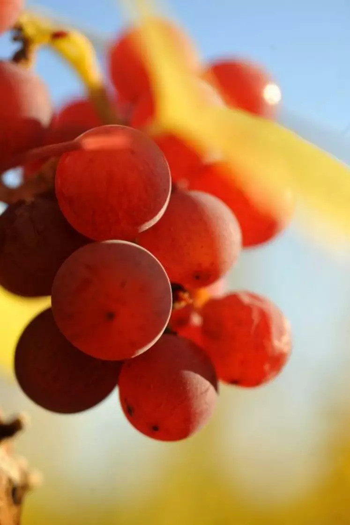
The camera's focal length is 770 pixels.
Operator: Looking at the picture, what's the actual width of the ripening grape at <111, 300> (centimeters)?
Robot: Measured across, the ripening grape at <111, 300> comes to 1.5 centimeters.
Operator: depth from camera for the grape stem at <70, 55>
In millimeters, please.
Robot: Looking through the camera, the grape stem at <70, 55> is about 128 millimeters away.
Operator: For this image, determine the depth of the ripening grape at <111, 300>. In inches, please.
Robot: The camera sees the ripening grape at <111, 300> at a depth of 3.7 inches.
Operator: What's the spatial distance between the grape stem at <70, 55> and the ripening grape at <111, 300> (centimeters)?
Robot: A string stretched from the grape stem at <70, 55> to the ripening grape at <111, 300> would measure 5.2 centimeters.
